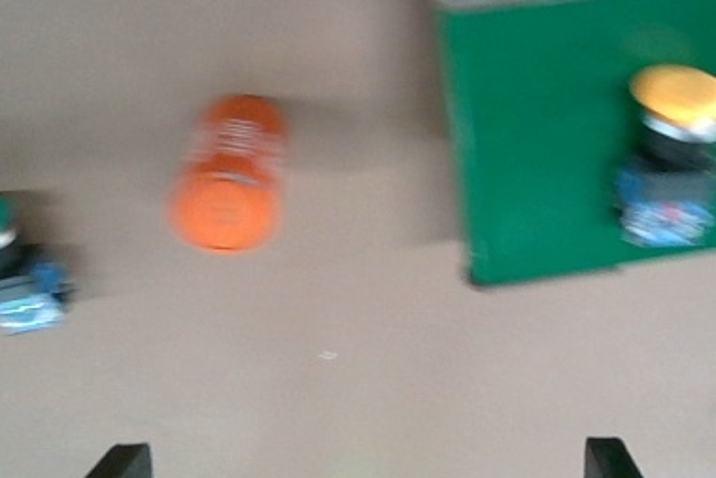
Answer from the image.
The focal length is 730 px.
> To get the orange cylinder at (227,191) to the horizontal middle of the wrist-camera image, which way does it need to be moved sideways?
Right.
> For grasp planning: is the width of the orange cylinder less than 3cm? Answer yes or no.
No.
